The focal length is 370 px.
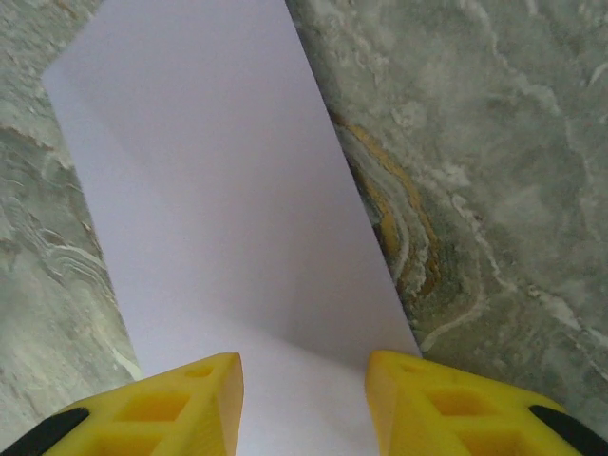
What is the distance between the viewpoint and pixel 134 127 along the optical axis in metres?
0.115

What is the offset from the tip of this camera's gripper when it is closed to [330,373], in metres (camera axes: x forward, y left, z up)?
(0.006, -0.006, -0.004)

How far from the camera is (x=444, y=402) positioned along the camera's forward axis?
71mm

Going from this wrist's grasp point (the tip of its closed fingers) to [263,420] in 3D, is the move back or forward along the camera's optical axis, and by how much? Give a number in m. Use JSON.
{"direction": "forward", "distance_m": 0.021}

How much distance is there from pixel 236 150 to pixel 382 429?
3.06 inches

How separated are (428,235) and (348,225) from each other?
0.061 feet

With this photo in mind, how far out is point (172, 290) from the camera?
122 mm

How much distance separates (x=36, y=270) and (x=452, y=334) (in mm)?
168

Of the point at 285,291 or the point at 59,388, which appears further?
the point at 59,388

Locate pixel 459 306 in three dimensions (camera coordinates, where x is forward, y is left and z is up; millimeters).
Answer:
(81, -34, -17)

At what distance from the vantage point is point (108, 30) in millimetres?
112

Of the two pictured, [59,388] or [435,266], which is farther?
[59,388]

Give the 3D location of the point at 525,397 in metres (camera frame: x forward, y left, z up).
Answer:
(0.065, -0.039, -0.030)

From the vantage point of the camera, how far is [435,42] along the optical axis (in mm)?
73

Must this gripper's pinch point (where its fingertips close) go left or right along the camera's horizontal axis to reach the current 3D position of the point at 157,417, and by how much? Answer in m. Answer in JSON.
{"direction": "left", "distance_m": 0.030}

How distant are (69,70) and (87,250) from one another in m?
0.063

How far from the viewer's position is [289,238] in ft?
0.318

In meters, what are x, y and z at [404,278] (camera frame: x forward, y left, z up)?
(0.085, -0.023, -0.012)

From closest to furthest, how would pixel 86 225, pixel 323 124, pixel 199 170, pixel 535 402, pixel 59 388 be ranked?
pixel 535 402 → pixel 323 124 → pixel 199 170 → pixel 86 225 → pixel 59 388

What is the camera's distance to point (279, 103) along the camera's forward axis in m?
0.090

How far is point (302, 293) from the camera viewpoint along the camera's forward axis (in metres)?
0.098

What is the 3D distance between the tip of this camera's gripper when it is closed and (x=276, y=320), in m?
0.017

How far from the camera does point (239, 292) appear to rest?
0.109 m

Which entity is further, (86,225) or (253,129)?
(86,225)

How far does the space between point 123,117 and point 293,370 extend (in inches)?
3.68

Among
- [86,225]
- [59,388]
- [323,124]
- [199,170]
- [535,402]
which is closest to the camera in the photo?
[535,402]
